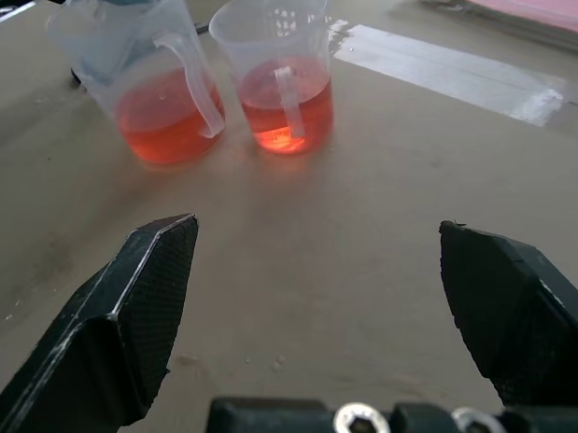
In terms of distance to the camera, between the surface at (424, 120) and the surface at (353, 307) the larger belongs to the surface at (424, 120).
The surface at (123, 422) appears at a camera distance of 0.067 m.
The surface at (423, 44) is at a depth of 0.314 m.
